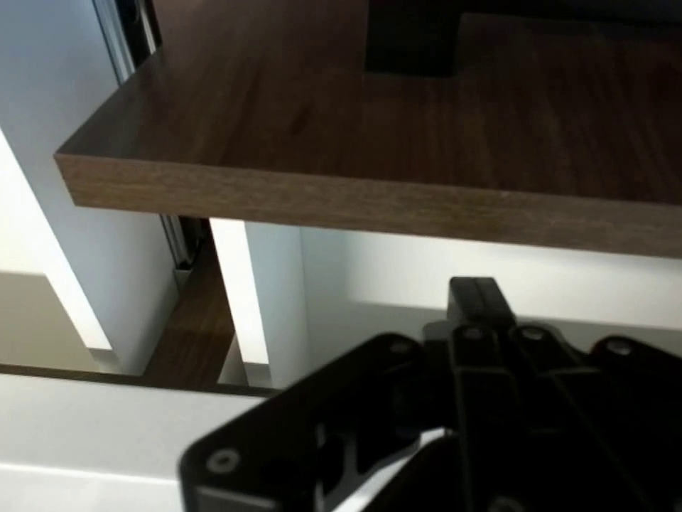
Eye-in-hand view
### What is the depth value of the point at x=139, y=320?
approximately 29.1 centimetres

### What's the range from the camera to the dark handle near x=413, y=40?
approximately 19.0 centimetres

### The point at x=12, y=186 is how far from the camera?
approximately 20.4 centimetres

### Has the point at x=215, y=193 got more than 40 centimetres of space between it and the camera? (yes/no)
no

